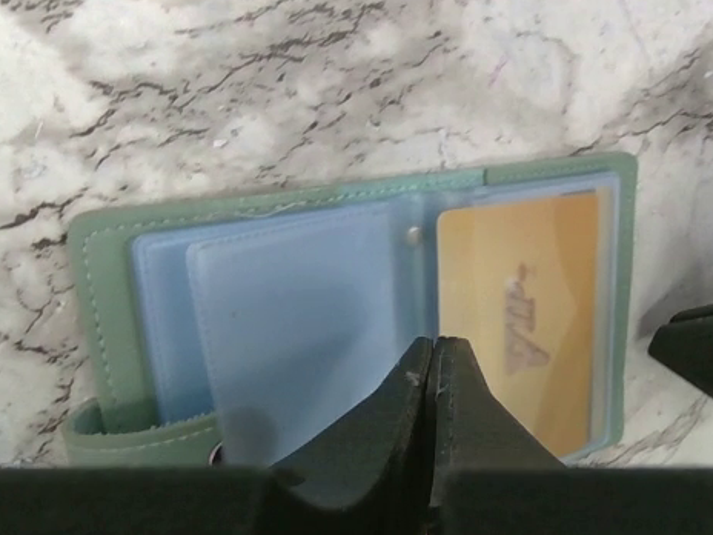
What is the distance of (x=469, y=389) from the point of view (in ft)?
0.35

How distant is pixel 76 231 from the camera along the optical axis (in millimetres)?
150

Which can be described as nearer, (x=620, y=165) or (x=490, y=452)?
(x=490, y=452)

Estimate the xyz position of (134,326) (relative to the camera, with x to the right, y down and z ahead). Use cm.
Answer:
(-4.8, 1.3, 15.8)

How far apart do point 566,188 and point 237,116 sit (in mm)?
100

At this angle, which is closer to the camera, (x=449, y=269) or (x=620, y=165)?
(x=449, y=269)

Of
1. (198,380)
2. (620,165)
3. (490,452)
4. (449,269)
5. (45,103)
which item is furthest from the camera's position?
(620,165)

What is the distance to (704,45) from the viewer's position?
0.695 ft

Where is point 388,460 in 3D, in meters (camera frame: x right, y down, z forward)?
(0.004, 0.023, 0.080)

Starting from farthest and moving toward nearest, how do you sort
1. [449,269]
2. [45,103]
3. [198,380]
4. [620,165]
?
[620,165] > [449,269] > [198,380] > [45,103]

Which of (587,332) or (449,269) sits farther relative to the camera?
(587,332)

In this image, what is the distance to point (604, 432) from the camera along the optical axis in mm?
229

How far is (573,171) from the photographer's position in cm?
19.9

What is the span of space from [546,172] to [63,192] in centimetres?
12.6

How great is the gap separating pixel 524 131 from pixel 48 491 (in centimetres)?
17.4

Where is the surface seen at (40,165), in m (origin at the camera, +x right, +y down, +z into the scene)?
(-0.062, -0.020, 0.145)

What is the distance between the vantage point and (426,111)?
0.577 ft

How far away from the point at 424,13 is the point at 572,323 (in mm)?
107

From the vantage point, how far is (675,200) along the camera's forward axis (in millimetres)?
222

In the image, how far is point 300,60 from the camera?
0.525ft

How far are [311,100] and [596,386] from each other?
0.449ft

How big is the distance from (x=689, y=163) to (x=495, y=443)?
179mm

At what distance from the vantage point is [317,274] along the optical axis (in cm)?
17.1
